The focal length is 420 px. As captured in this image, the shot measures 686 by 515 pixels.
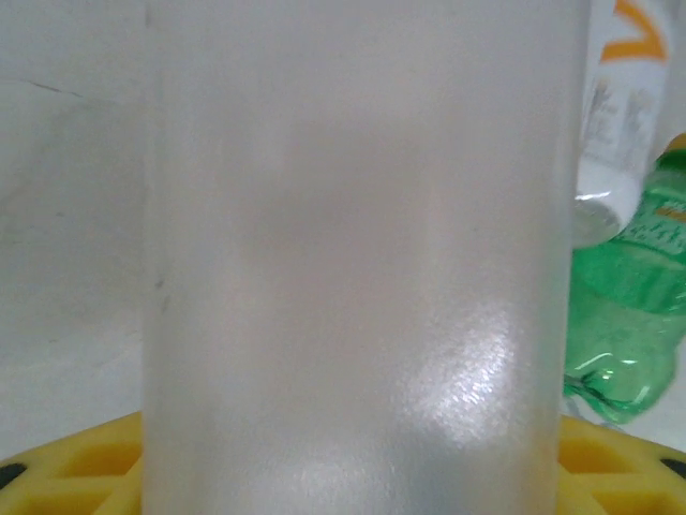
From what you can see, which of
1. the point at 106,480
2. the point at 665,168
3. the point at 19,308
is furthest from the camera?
the point at 665,168

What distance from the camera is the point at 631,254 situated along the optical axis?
0.189 metres

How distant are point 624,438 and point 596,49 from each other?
0.173 metres

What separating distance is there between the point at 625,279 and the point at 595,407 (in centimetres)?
5.8

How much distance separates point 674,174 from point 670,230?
4.6 cm

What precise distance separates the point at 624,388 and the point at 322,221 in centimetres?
18.5

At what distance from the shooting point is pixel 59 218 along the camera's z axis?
0.580 ft

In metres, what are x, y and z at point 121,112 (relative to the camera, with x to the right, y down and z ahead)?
(-0.096, -0.066, 0.187)

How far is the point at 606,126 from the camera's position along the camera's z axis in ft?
0.549

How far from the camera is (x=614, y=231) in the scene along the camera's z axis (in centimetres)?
18.2

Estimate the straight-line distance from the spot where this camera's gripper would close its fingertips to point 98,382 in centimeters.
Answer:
13.1

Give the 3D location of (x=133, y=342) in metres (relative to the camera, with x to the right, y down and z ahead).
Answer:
(-0.087, 0.036, 0.179)

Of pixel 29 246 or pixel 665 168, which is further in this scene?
pixel 665 168

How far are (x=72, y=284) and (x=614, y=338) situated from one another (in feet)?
0.766

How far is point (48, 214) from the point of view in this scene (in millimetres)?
176

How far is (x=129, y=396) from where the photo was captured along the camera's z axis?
0.580 feet

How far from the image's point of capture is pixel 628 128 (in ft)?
0.555

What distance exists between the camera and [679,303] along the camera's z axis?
0.182 meters

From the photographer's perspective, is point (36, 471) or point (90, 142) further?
point (90, 142)

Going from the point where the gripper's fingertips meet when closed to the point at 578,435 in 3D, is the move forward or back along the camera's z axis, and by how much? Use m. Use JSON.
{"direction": "back", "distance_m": 0.023}

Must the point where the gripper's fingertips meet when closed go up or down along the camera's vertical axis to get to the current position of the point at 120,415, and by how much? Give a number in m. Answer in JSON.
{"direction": "down", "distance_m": 0.031}

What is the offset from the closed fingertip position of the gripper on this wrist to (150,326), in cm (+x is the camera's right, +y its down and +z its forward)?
(-8.2, -0.6, 8.9)

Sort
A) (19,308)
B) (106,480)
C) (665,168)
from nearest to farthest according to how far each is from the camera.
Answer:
1. (106,480)
2. (19,308)
3. (665,168)

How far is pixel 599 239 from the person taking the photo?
19.2 centimetres

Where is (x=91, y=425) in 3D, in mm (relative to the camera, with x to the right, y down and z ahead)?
(-102, 69, 173)

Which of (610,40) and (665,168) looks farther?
(665,168)

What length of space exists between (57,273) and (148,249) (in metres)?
0.037
